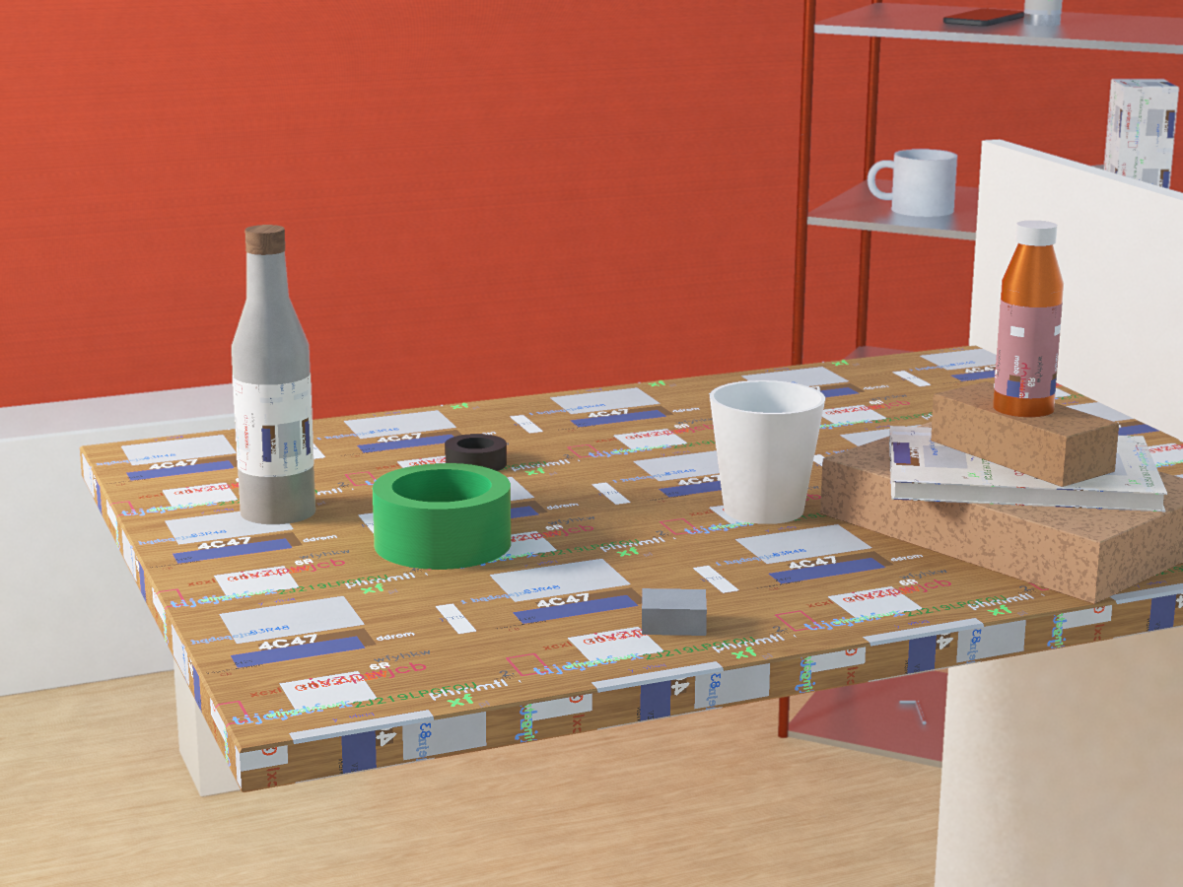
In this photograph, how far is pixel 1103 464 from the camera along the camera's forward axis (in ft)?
5.041

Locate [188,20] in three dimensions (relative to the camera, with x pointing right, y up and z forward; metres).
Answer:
(-0.721, 0.758, 3.656)

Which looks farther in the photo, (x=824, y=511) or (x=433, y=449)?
(x=433, y=449)

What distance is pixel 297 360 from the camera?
1580mm

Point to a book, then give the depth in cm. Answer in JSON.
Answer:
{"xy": [1003, 485], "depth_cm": 151.8}

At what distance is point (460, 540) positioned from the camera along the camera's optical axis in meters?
1.518

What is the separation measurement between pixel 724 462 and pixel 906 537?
155 millimetres

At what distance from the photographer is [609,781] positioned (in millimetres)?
3022

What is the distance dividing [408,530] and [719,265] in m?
2.714

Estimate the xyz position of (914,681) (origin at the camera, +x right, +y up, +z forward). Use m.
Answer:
(0.527, -0.388, 3.331)

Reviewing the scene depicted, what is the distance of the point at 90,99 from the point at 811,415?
2.382 meters

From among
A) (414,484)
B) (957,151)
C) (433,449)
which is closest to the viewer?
(414,484)

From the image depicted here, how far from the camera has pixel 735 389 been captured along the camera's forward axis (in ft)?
5.419

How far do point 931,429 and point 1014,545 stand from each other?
0.172 m

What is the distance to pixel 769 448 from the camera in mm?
1587

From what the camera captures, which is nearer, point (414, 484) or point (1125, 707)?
point (414, 484)

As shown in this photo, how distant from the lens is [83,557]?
128.57 inches

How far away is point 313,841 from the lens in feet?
9.348
